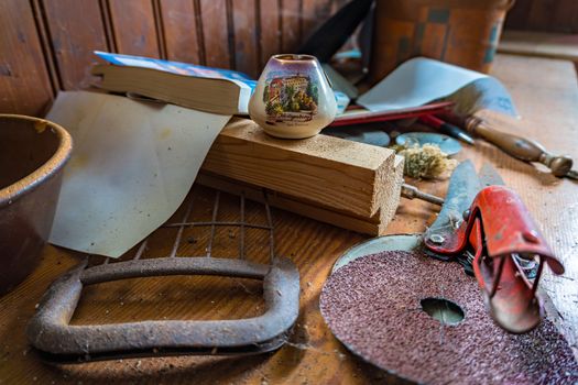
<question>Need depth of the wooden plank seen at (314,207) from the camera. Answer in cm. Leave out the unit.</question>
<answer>42.1</answer>
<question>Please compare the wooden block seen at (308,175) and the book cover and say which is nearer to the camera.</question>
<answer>wooden block</answer>
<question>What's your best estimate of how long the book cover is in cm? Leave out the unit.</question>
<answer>20.5</answer>
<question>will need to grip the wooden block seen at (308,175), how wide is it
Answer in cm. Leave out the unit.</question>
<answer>5.2</answer>
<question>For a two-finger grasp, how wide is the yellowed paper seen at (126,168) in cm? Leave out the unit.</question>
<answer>12.5</answer>
